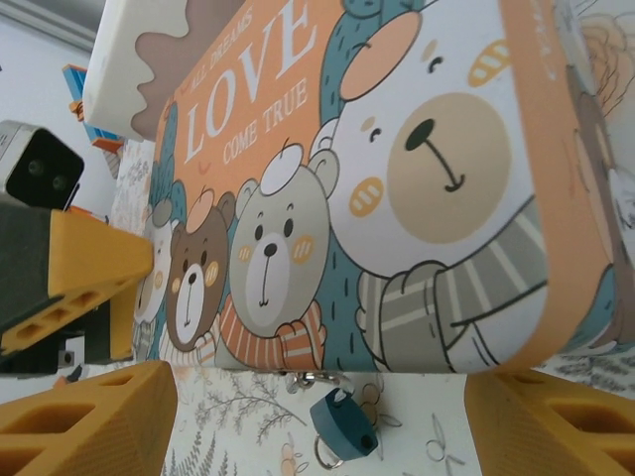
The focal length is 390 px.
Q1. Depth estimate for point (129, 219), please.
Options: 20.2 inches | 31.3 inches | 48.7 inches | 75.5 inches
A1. 20.2 inches

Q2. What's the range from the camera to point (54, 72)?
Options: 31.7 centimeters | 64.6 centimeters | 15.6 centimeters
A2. 64.6 centimeters

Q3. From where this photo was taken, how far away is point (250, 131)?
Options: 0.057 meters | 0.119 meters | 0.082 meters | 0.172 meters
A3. 0.119 meters

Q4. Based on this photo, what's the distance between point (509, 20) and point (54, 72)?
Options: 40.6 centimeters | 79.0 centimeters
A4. 79.0 centimeters

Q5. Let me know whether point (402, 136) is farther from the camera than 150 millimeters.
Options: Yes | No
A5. No

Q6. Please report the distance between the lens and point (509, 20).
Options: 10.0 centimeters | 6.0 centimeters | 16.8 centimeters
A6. 6.0 centimeters

